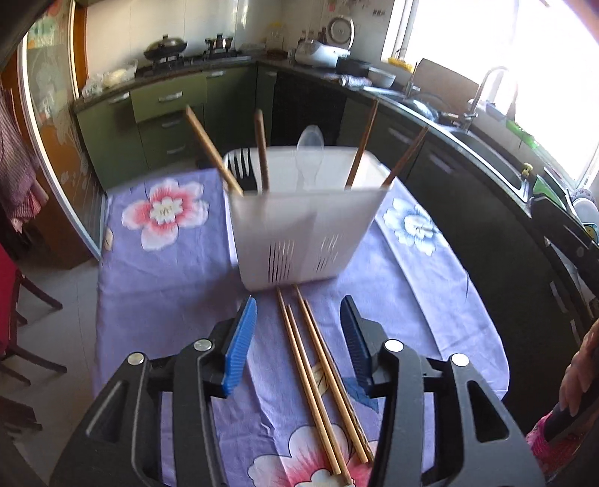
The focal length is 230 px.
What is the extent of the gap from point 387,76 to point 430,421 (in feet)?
4.229

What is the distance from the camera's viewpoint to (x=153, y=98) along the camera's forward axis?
928 mm

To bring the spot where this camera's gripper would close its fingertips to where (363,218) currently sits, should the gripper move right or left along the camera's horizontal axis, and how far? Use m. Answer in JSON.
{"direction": "right", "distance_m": 0.061}

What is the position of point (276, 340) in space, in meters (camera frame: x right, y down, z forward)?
(-0.024, 0.107, 0.243)

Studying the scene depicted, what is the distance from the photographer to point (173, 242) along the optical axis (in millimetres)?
305

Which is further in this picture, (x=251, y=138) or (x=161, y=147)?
(x=251, y=138)

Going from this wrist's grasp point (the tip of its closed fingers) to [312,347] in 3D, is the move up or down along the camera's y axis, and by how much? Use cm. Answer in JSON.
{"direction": "down", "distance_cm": 8.0}

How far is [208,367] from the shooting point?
0.227ft

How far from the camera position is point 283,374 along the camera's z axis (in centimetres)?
22.0

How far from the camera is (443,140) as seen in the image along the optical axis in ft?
1.844

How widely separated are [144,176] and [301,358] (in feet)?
5.650

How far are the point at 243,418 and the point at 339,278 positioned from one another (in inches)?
8.34

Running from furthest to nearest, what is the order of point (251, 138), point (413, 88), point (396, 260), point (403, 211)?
point (251, 138) → point (413, 88) → point (403, 211) → point (396, 260)

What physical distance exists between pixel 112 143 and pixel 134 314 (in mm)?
1467

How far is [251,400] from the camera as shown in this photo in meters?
0.196

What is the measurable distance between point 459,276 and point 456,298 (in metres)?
0.051

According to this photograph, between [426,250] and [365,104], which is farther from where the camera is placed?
[365,104]

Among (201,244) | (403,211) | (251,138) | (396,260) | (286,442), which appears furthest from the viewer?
(251,138)

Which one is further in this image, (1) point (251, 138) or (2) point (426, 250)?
(1) point (251, 138)

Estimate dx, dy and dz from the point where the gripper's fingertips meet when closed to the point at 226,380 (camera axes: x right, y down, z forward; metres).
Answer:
(-0.024, 0.011, -0.065)

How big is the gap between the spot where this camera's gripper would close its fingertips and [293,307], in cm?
14.6

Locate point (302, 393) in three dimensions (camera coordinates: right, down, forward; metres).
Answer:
(0.005, 0.157, 0.209)

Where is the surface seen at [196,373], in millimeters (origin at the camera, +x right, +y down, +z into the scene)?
(-33, 41, 61)

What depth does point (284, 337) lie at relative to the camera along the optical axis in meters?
0.247

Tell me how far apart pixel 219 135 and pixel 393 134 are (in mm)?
1278

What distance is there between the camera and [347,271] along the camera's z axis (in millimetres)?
312

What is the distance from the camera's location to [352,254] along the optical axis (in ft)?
0.855
